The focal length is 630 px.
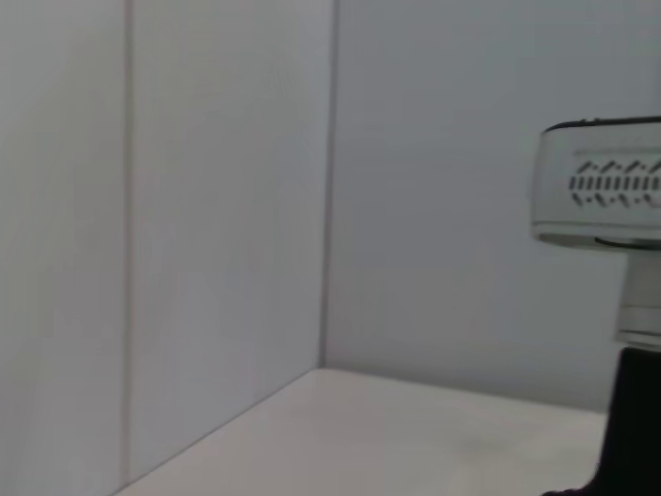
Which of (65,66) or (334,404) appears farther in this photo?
(334,404)

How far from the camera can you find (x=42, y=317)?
1.359 ft

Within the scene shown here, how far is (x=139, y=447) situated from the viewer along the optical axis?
1.709ft

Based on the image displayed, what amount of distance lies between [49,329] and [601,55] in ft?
1.966

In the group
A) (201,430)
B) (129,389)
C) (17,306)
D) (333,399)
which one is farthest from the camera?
(333,399)

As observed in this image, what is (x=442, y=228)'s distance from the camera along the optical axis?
750mm

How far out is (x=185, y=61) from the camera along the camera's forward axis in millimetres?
510

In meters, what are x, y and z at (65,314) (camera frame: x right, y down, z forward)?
(-0.175, 0.043, 0.431)

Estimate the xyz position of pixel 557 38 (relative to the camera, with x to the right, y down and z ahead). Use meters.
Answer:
(0.251, -0.229, 0.685)

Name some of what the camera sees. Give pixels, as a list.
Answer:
- grey vented housing (599, 186)

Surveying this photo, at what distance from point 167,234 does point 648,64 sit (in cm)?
52.2

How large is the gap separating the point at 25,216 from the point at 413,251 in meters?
0.475

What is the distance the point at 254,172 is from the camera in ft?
2.041

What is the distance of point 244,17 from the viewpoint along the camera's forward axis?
0.576 meters

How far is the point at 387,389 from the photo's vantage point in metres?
0.757

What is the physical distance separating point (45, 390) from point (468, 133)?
1.695 feet

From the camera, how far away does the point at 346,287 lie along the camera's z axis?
79.7cm

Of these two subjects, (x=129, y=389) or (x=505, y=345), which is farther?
(x=505, y=345)
